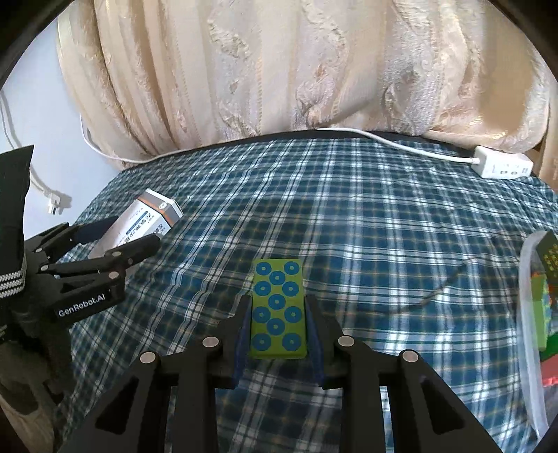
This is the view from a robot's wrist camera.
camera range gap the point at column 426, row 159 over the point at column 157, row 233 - 89 mm
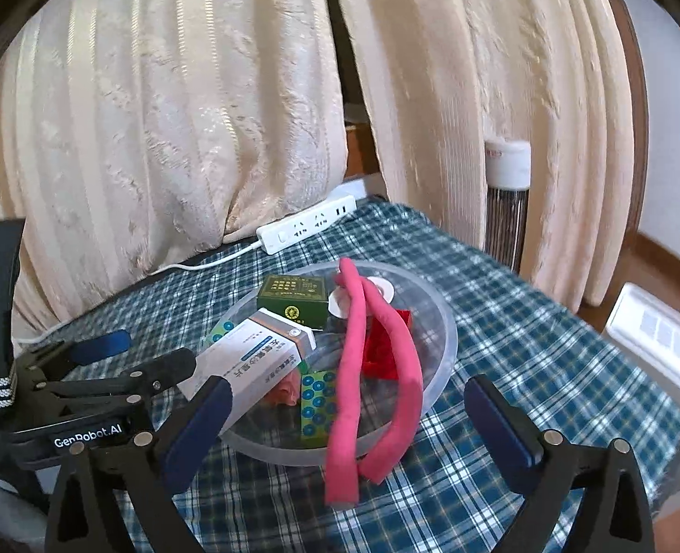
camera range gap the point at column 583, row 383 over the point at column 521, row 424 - 85 mm
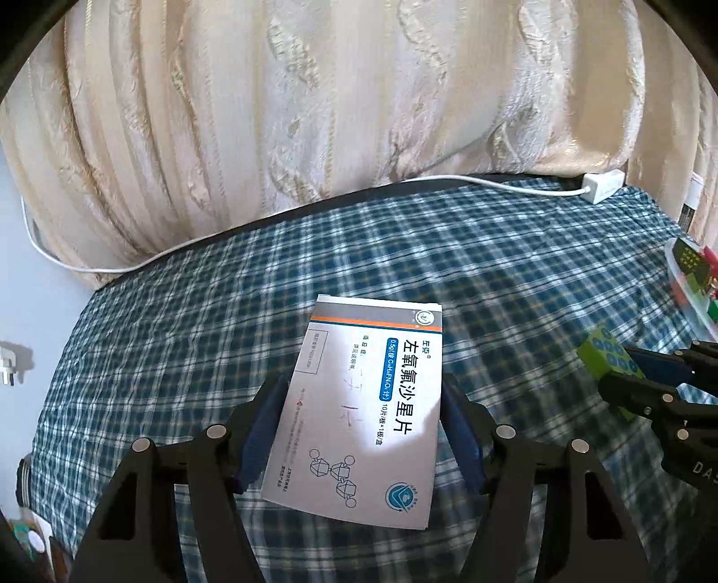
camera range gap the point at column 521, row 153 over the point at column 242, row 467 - 250 mm
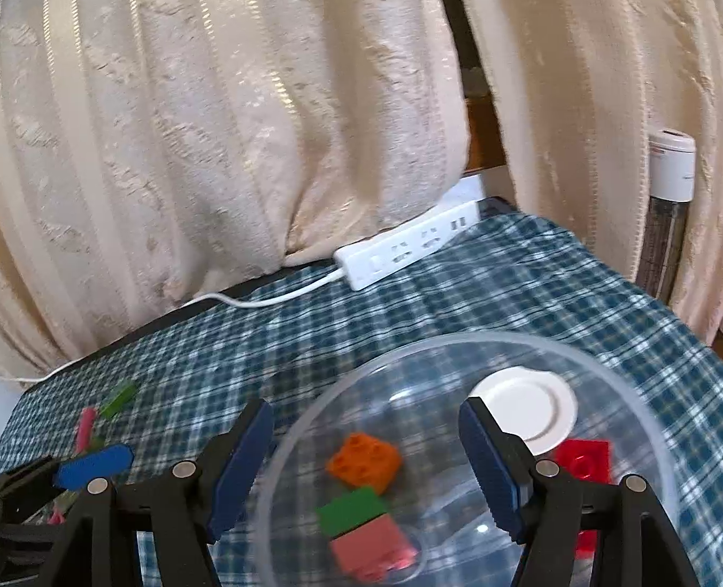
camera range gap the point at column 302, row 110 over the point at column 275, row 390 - 80 mm
